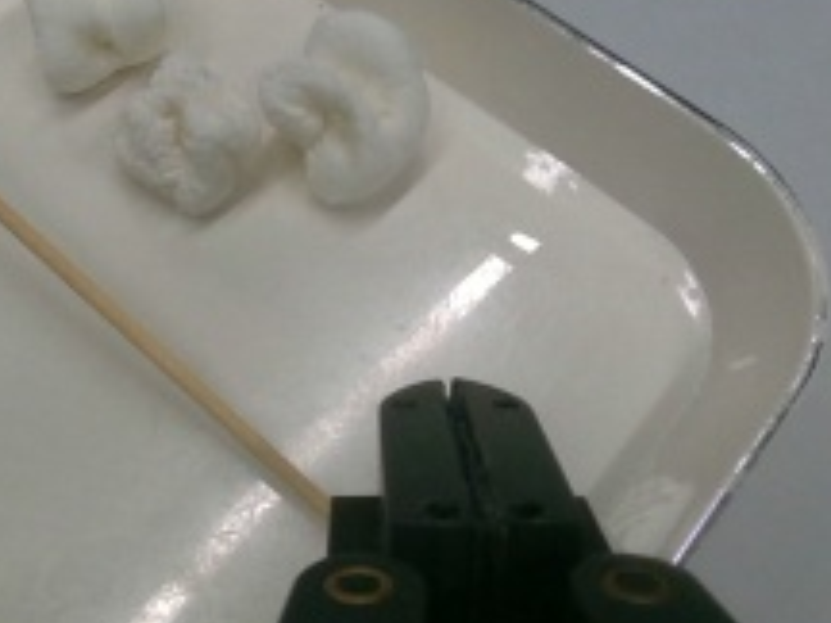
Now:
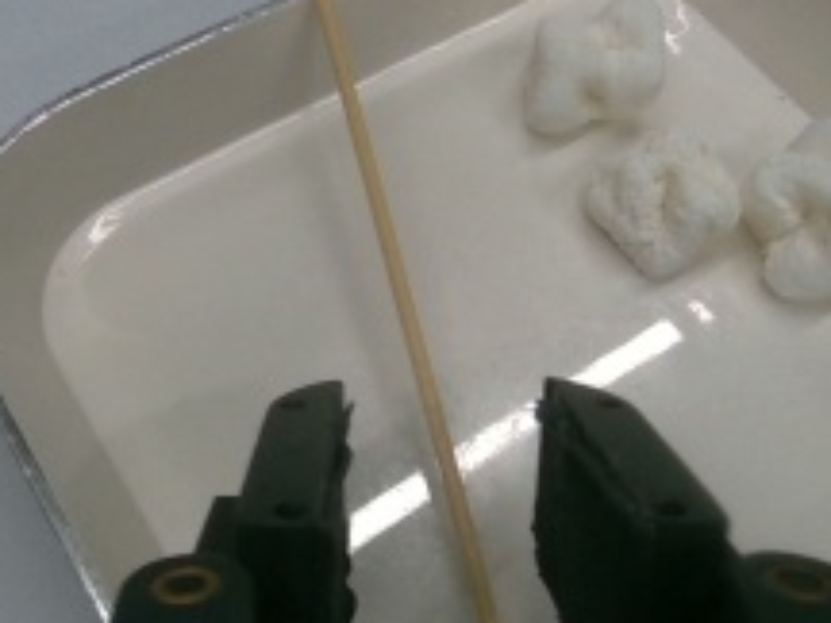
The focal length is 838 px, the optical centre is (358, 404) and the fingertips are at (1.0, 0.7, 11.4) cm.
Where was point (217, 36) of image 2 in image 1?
out of view
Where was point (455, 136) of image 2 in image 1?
out of view
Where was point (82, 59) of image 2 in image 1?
out of view
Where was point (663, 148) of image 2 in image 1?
[162, 81]
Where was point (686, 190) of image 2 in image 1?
[189, 120]
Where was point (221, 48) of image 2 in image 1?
out of view
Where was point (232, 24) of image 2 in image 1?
out of view
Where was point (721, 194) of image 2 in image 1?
[225, 116]
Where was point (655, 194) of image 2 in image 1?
[166, 130]
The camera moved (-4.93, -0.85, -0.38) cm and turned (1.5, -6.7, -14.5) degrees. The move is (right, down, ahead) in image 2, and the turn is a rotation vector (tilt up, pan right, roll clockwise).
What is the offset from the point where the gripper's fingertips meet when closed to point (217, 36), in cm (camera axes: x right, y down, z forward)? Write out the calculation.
Same point in image 1: out of view, so can't triangulate
Depth by eye ≈ 13.1 cm
Right of the camera = (x - centre x) * depth / focal length = (217 - 358) * 13.1 / 838 = -2.2 cm
Down from the camera = (y - centre y) * depth / focal length = (36 - 404) * 13.1 / 838 = -5.8 cm
Offset = (right, down, depth) - fingertips = (-2.2, -5.8, 13.1) - (1.0, 0.7, 11.4) = (-3.2, -6.5, 1.7) cm
Would closing now pinch that exact spot? no
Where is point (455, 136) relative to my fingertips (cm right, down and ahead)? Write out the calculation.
Same point in image 1: out of view, so can't triangulate
Depth by eye ≈ 14.6 cm
Right of the camera = (x - centre x) * depth / focal length = (455 - 358) * 14.6 / 838 = 1.7 cm
Down from the camera = (y - centre y) * depth / focal length = (136 - 404) * 14.6 / 838 = -4.7 cm
Offset = (right, down, depth) - fingertips = (1.7, -4.7, 14.6) - (1.0, 0.7, 11.4) = (0.7, -5.4, 3.2) cm
Would closing now pinch that exact spot? no
